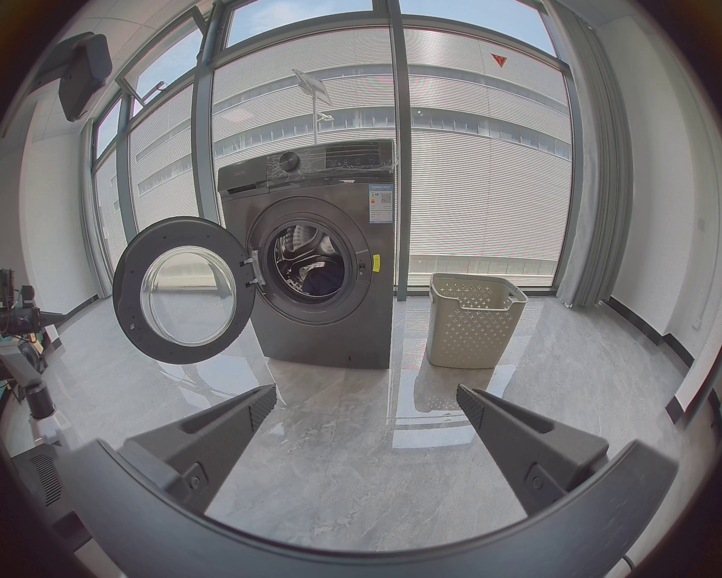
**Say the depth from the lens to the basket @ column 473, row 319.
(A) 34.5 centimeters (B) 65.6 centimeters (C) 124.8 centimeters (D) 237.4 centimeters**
(B) 65.6 centimeters

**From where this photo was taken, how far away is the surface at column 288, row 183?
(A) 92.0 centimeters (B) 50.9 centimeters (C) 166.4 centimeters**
(B) 50.9 centimeters

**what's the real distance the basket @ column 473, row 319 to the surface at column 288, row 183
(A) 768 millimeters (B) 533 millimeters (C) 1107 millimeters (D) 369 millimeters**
(A) 768 millimeters

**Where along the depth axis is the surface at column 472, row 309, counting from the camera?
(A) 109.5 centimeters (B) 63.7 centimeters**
(B) 63.7 centimeters

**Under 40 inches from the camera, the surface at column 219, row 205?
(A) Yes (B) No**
(B) No

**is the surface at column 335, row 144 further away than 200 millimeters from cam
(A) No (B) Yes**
(B) Yes

